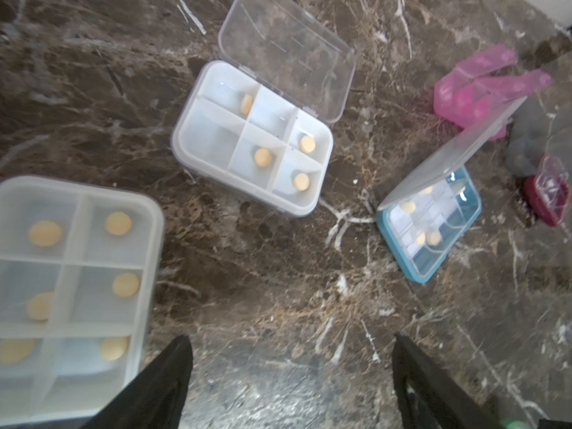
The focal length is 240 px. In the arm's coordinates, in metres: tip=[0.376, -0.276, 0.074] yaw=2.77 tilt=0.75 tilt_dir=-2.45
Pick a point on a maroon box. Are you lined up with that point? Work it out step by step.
Maroon box: at (545, 197)
Where the gripper would land if lowered straight down: (250, 317)
Gap right in the image ≈ 0.345 m
Gap up in the image ≈ 0.098 m
Image right, in the arm's axes = (cos(yaw), sin(yaw)) = (cos(2.77), sin(2.77)) = (-0.932, 0.363)
Image up, in the arm's axes = (-sin(yaw), cos(yaw)) = (-0.363, -0.932)
Move = gap right * image right + gap up * image up = 0.345 * (-0.932, 0.363) + 0.098 * (-0.363, -0.932) = (-0.357, 0.034) m
Target = tip + move = (0.376, -0.276) + (-0.357, 0.034) = (0.019, -0.242) m
Length of the move = sqrt((-0.357)^2 + 0.034^2) = 0.359 m
Lined up (within 0.02 m)? 0.359 >= 0.02, so no
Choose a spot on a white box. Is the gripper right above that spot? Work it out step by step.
White box: at (252, 141)
Where the gripper would land if lowered straight down: (250, 317)
Gap right in the image ≈ -0.005 m
Gap up in the image ≈ 0.103 m
Image right, in the arm's axes = (cos(yaw), sin(yaw)) = (cos(2.77), sin(2.77)) = (-0.932, 0.363)
Image up, in the arm's axes = (-sin(yaw), cos(yaw)) = (-0.363, -0.932)
Move = gap right * image right + gap up * image up = -0.005 * (-0.932, 0.363) + 0.103 * (-0.363, -0.932) = (-0.033, -0.098) m
Target = tip + move = (0.376, -0.276) + (-0.033, -0.098) = (0.343, -0.374) m
Length of the move = sqrt((-0.033)^2 + (-0.098)^2) = 0.103 m
Lined up (within 0.02 m)? 0.103 >= 0.02, so no
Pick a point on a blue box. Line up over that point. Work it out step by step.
Blue box: at (430, 223)
Where the gripper would land if lowered straight down: (250, 317)
Gap right in the image ≈ 0.160 m
Gap up in the image ≈ 0.062 m
Image right, in the arm's axes = (cos(yaw), sin(yaw)) = (cos(2.77), sin(2.77)) = (-0.932, 0.363)
Image up, in the arm's axes = (-sin(yaw), cos(yaw)) = (-0.363, -0.932)
Move = gap right * image right + gap up * image up = 0.160 * (-0.932, 0.363) + 0.062 * (-0.363, -0.932) = (-0.172, 0.000) m
Target = tip + move = (0.376, -0.276) + (-0.172, 0.000) = (0.204, -0.276) m
Length of the move = sqrt((-0.172)^2 + 0.000^2) = 0.172 m
Lined up already (within 0.02 m)? 0.172 >= 0.02, so no
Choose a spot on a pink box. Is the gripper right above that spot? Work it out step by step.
Pink box: at (471, 93)
Where the gripper would land if lowered straight down: (250, 317)
Gap right in the image ≈ 0.216 m
Gap up in the image ≈ 0.187 m
Image right, in the arm's axes = (cos(yaw), sin(yaw)) = (cos(2.77), sin(2.77)) = (-0.932, 0.363)
Image up, in the arm's axes = (-sin(yaw), cos(yaw)) = (-0.363, -0.932)
Move = gap right * image right + gap up * image up = 0.216 * (-0.932, 0.363) + 0.187 * (-0.363, -0.932) = (-0.269, -0.096) m
Target = tip + move = (0.376, -0.276) + (-0.269, -0.096) = (0.107, -0.372) m
Length of the move = sqrt((-0.269)^2 + (-0.096)^2) = 0.286 m
Lined up (within 0.02 m)? 0.286 >= 0.02, so no
